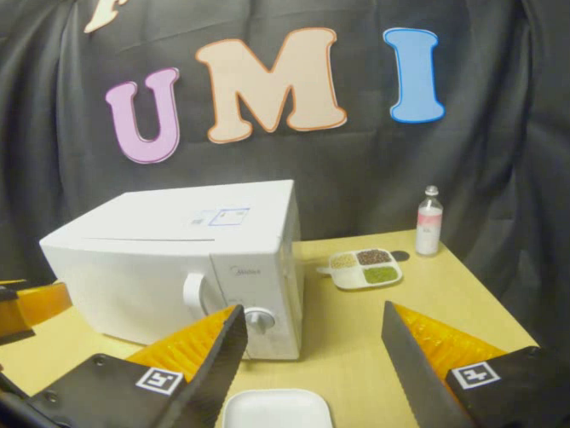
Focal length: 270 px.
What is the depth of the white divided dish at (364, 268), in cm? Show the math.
True size ≈ 17.2 cm
Opposite edges: (328, 273), (399, 265)
Apparent size = √((399 - 328)² + (273 - 265)²) = 71 px
Distance from the camera = focal length · true size / apparent size = 270 · 17.2 / 71 = 65.4 cm
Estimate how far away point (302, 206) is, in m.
0.786
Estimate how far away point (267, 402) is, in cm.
28.7
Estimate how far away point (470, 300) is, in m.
0.459
